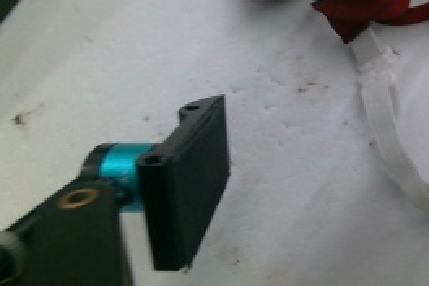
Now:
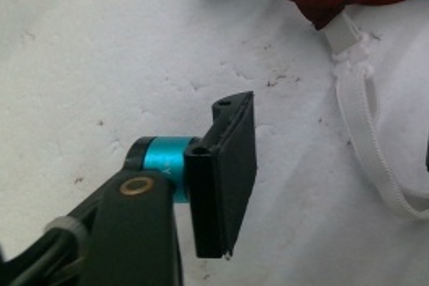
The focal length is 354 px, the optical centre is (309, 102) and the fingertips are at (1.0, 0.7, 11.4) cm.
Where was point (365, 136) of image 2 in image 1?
[391, 136]
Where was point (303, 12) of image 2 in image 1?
[333, 26]
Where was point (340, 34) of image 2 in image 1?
[366, 47]
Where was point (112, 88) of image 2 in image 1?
[159, 88]
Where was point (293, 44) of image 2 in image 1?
[322, 56]
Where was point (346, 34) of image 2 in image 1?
[372, 47]
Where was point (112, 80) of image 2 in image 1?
[159, 81]
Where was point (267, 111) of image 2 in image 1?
[298, 113]
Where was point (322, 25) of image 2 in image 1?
[349, 39]
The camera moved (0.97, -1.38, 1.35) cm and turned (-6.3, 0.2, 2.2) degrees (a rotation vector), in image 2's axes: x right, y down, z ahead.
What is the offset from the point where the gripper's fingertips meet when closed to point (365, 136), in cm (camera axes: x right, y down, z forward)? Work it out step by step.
In image 1: (391, 136)
Lens distortion: small
With the camera's turn undone = (391, 136) rotated by (6.3, -0.2, -2.2) degrees = (390, 94)
Disparity in y = 94 - 136 = -42 px
Pixels from centre = 94 - 102 = -8 px
Depth = (focal length * move down - pixels from centre * move ahead) / disparity = (354 * (-1.38) - (-8) * 1.35) / (-42) = (-488.52 - (-10.8)) / (-42) = -477.72 / (-42) = 11.4 cm
Right of the camera = (x - centre x) * depth / focal length = (365 - 309) * 11.4 / 354 = 1.8 cm
Down from the camera = (y - centre y) * depth / focal length = (136 - 102) * 11.4 / 354 = 1.1 cm
Offset = (right, down, depth) - fingertips = (1.8, 1.1, 11.4) - (1.0, 0.7, 11.4) = (0.8, 0.4, 0.0) cm
Between the fingers? yes
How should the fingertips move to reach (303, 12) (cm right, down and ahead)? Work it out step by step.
In image 1: (333, 26)
Lens distortion: small
With the camera's turn undone = (333, 26) rotated by (6.3, -0.2, -2.2) degrees = (329, -17)
Disparity in y = -17 - 12 = -29 px
Pixels from centre = -17 - 102 = -119 px
Depth = (focal length * move down - pixels from centre * move ahead) / disparity = (354 * (-1.38) - (-119) * 1.35) / (-29) = (-488.52 - (-160.65)) / (-29) = -327.87 / (-29) = 11.3 cm
Right of the camera = (x - centre x) * depth / focal length = (303 - 309) * 11.3 / 354 = -0.2 cm
Down from the camera = (y - centre y) * depth / focal length = (12 - 102) * 11.3 / 354 = -2.9 cm
Offset = (right, down, depth) - fingertips = (-0.2, -2.9, 11.3) - (1.0, 0.7, 11.4) = (-1.2, -3.6, -0.1) cm
Between the fingers? no
